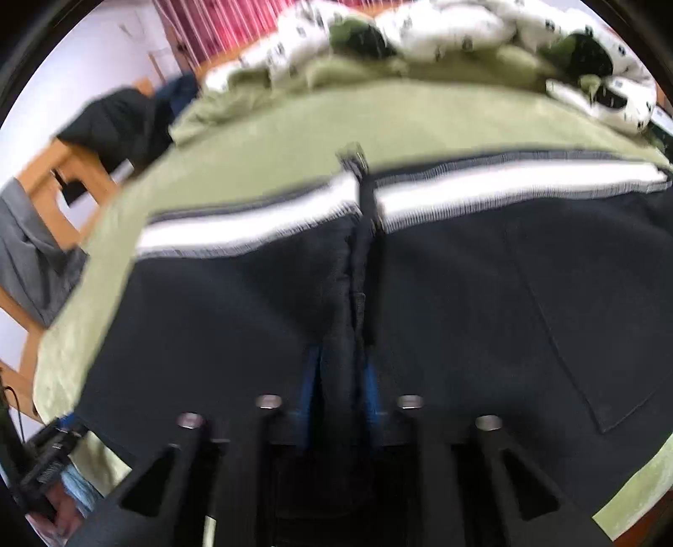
**Question:** Can you tell how far the spot at pixel 223,127 is from the camera?
**Answer:** 61.8 cm

**Question:** Between the spot at pixel 385,76 and the black pants located at 483,294, which is further from where the shot was taken?
**Answer:** The spot at pixel 385,76

**Question:** What's the z-distance of the spot at pixel 250,305 from the camera?
**Answer:** 16.3 cm

**Question:** depth check: the spot at pixel 458,360 beyond the spot at pixel 458,205?
**Answer:** No

**Question:** For my depth test, please say which of the spot at pixel 401,417 and the spot at pixel 490,282 is the farther object.
**Answer:** The spot at pixel 490,282

